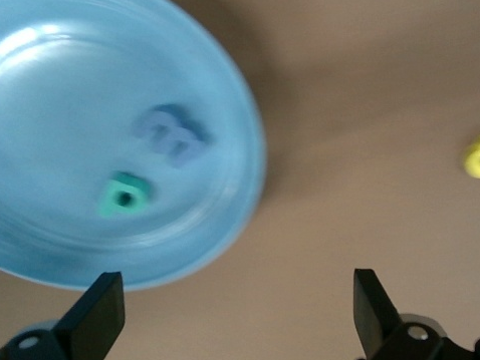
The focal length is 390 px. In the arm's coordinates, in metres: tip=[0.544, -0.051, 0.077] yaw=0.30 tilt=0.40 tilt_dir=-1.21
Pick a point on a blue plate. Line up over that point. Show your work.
Blue plate: at (102, 143)
Where the gripper would land: (243, 187)
Gap right in the picture ≈ -0.080 m
Gap up in the picture ≈ 0.022 m
Picture right, in the arm's axes = (cos(yaw), sin(yaw)) = (cos(0.30), sin(0.30)) = (0.955, 0.296)
Picture up, in the arm's axes = (-sin(yaw), cos(yaw)) = (-0.296, 0.955)
Move = gap right × picture right + gap up × picture up = -0.080 × (0.955, 0.296) + 0.022 × (-0.296, 0.955) = (-0.083, -0.003) m
New position = tip + move = (0.544, -0.051) + (-0.083, -0.003) = (0.461, -0.054) m
Distance to move = √((-0.083)² + (-0.003)²) = 0.083 m
Already lined up (within 0.02 m)? 0.083 ≥ 0.02, so no
